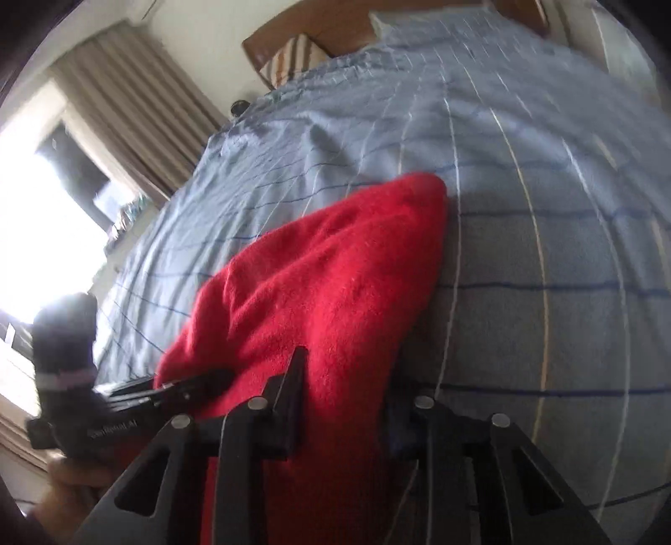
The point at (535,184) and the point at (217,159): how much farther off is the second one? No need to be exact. roughly 64 cm
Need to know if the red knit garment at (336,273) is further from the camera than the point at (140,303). no
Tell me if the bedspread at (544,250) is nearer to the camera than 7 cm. no
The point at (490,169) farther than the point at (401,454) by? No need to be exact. roughly 8 cm
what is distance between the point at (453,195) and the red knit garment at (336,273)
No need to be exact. roughly 10 cm
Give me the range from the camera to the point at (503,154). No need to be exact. roughly 14 cm
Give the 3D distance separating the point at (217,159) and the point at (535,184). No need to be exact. roughly 93 cm
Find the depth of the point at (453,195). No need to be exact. roughly 15 cm
